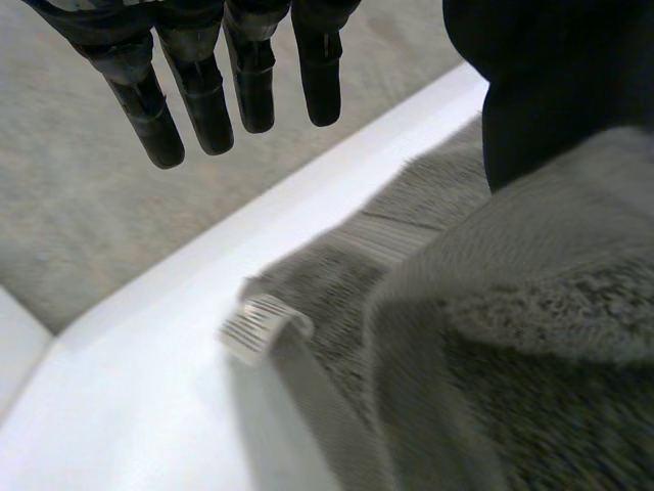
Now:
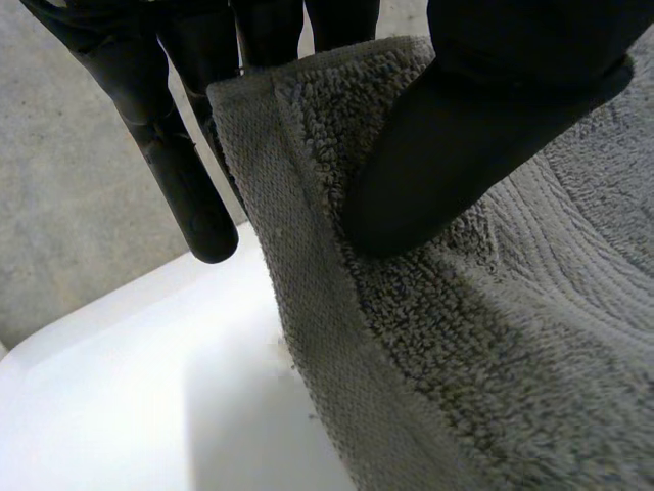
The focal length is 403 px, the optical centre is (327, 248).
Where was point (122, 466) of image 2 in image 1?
[178, 442]
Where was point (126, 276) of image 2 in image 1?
[157, 256]
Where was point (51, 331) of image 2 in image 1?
[92, 316]
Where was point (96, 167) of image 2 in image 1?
[113, 147]
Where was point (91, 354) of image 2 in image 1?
[133, 334]
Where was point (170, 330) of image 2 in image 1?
[207, 304]
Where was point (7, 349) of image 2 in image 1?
[54, 336]
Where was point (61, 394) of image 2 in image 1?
[110, 375]
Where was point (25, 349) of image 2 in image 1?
[70, 334]
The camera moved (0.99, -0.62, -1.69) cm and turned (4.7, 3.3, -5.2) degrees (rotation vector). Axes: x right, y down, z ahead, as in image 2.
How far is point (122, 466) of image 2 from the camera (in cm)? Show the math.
Match in image 1: (178, 442)
Lens distortion: small
Without the rotation = (178, 442) rotated by (-4.7, -3.3, 5.2) degrees = (124, 473)
Shift in y = 473 - 466 = 7 px, too small to triangulate
Depth ≈ 20.2 cm
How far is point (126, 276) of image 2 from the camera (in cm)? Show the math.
Match in image 1: (157, 256)
Lens distortion: small
Without the rotation = (157, 256) rotated by (-4.7, -3.3, 5.2) degrees = (127, 273)
Shift in y = 273 - 276 = -3 px, too small to triangulate
Depth ≈ 53.4 cm
